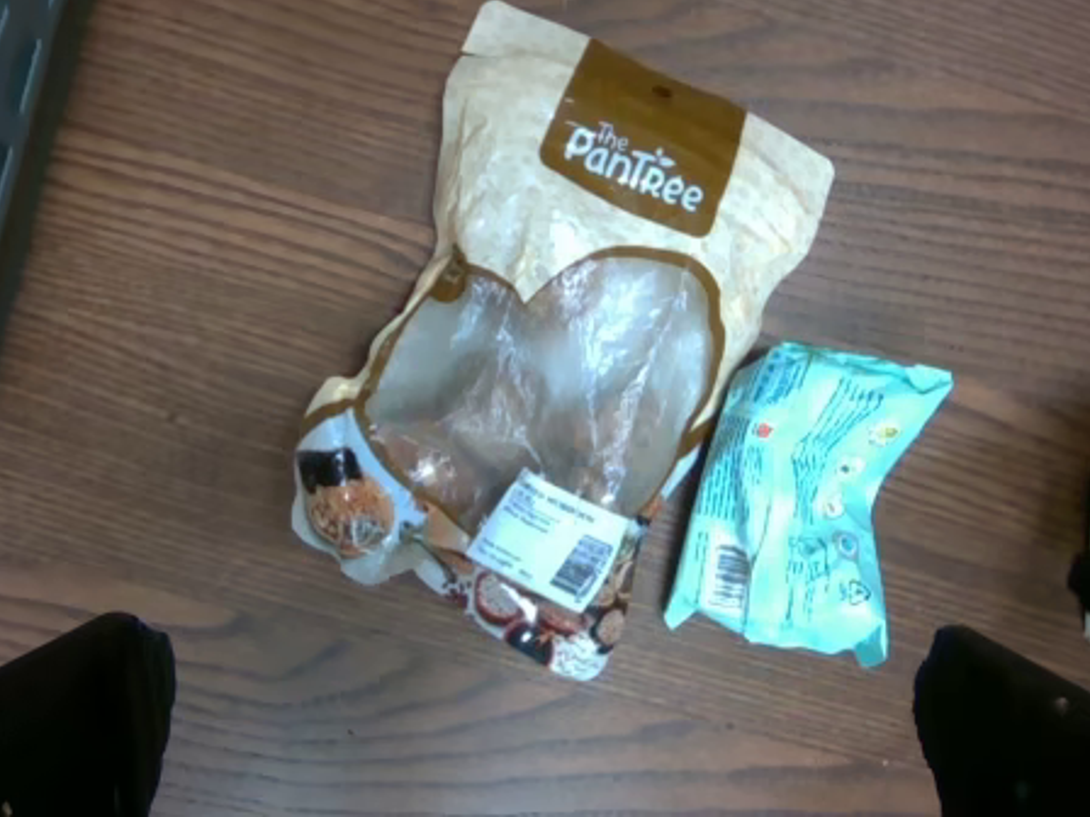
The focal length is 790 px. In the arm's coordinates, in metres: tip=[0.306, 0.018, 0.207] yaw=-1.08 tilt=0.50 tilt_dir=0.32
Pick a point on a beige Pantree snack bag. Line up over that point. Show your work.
Beige Pantree snack bag: pixel (495, 453)
Spot straight below the gripper: (485, 497)
Error right in the image ≈ 0.003 m
Error up in the image ≈ 0.016 m
Image right, in the arm's axes = (cos(yaw), sin(yaw)) = (cos(-1.08), sin(-1.08)) = (0.471, -0.882)
Image up, in the arm's axes = (-sin(yaw), cos(yaw)) = (0.882, 0.471)
Move = error right × image right + error up × image up = 0.003 × (0.471, -0.882) + 0.016 × (0.882, 0.471) = (0.016, 0.005) m
New position = tip + move = (0.306, 0.018) + (0.016, 0.005) = (0.322, 0.023) m
Distance to move = √(0.016² + 0.005²) = 0.017 m
Lined up to begin with (within 0.02 m)? 0.017 < 0.02, so yes
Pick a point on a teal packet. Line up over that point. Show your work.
Teal packet: pixel (823, 417)
Spot straight below the gripper: (485, 497)
Error right in the image ≈ 0.122 m
Error up in the image ≈ 0.030 m
Image right, in the arm's axes = (cos(yaw), sin(yaw)) = (cos(-1.08), sin(-1.08)) = (0.471, -0.882)
Image up, in the arm's axes = (-sin(yaw), cos(yaw)) = (0.882, 0.471)
Move = error right × image right + error up × image up = 0.122 × (0.471, -0.882) + 0.030 × (0.882, 0.471) = (0.084, -0.093) m
New position = tip + move = (0.306, 0.018) + (0.084, -0.093) = (0.390, -0.075) m
Distance to move = √(0.084² + (-0.093)²) = 0.125 m
Lined up to begin with (within 0.02 m)? 0.125 ≥ 0.02, so no
